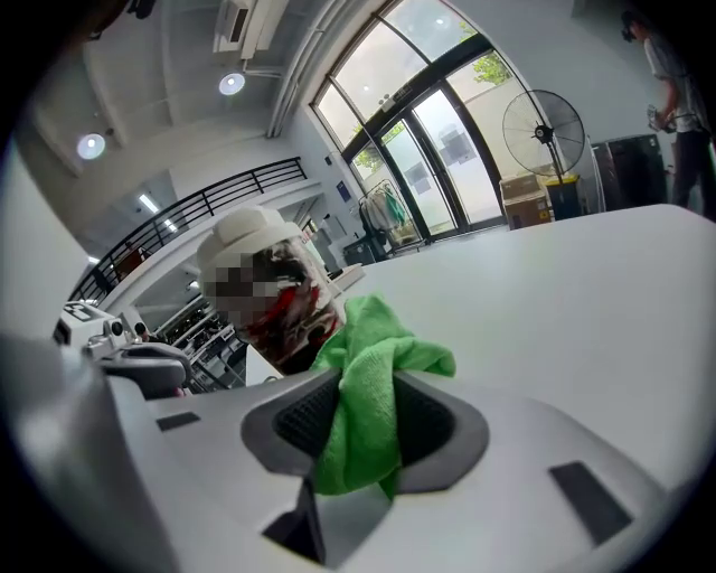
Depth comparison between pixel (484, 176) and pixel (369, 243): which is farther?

Pixel (369, 243)

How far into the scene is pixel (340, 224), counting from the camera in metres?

4.40 meters

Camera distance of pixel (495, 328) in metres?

0.15 meters

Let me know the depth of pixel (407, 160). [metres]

2.62 meters

